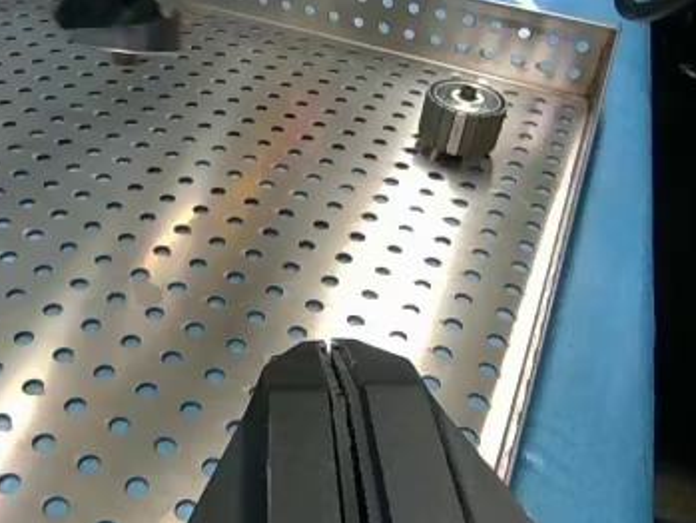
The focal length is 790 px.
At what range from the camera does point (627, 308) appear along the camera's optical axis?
0.269 meters

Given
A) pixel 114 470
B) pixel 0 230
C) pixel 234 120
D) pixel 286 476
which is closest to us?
pixel 286 476

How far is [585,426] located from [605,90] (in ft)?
0.635

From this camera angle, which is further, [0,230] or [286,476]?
[0,230]

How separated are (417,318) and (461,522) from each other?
18.0 centimetres

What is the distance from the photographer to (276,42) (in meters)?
0.403

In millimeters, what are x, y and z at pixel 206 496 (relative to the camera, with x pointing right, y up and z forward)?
(-14, -23, 76)

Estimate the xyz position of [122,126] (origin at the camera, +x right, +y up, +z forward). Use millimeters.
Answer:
(-92, 55, 314)

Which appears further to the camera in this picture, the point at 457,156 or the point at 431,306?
the point at 457,156

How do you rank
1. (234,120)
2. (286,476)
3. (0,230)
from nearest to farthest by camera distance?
(286,476) → (0,230) → (234,120)

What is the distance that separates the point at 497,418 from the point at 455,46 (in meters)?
0.234

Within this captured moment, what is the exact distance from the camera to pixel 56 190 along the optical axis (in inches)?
10.66

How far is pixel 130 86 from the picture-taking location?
342 millimetres

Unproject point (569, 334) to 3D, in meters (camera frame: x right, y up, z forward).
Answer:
(0.068, -0.023, 0.254)

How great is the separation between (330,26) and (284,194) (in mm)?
161

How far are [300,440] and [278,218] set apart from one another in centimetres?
20.5

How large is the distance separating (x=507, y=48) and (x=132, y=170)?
0.203 meters

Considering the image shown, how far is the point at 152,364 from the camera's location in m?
0.214

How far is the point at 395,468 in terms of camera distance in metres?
0.074

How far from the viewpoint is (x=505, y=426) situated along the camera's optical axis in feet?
0.716

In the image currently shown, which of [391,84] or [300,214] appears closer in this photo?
[300,214]

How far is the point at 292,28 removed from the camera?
0.421 metres

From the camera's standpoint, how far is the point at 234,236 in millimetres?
266
